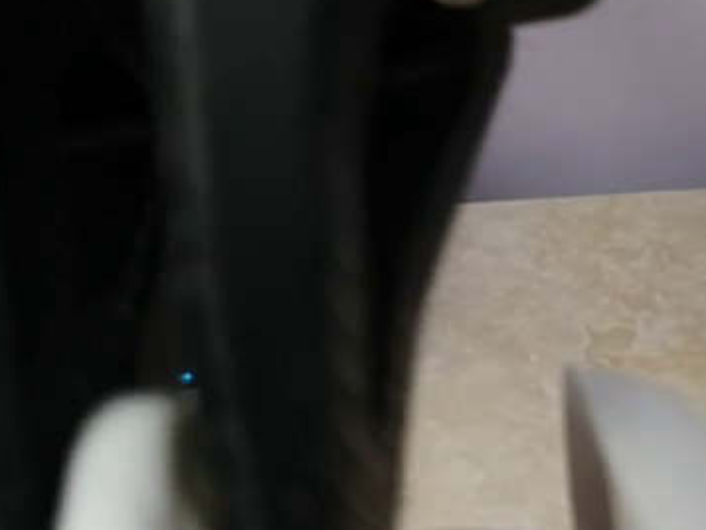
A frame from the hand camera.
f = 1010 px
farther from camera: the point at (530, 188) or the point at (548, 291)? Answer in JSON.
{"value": "point at (530, 188)"}
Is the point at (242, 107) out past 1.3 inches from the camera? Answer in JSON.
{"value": true}
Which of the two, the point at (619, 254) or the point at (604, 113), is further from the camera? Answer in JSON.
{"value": "point at (604, 113)"}
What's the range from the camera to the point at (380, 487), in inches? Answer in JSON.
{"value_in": 2.6}
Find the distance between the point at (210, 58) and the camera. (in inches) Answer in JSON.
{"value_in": 2.3}
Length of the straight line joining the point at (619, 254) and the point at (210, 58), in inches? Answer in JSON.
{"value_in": 23.2}
